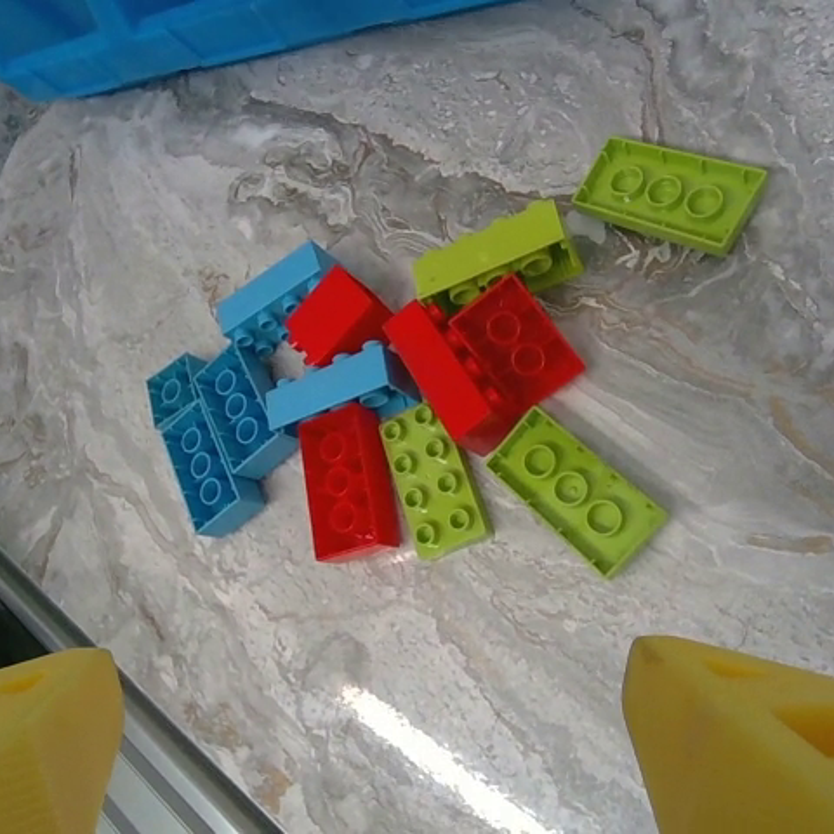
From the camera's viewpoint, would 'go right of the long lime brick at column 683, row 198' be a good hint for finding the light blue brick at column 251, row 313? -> No.
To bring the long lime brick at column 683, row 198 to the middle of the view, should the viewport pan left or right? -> Right.
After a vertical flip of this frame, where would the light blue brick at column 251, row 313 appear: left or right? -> Left.
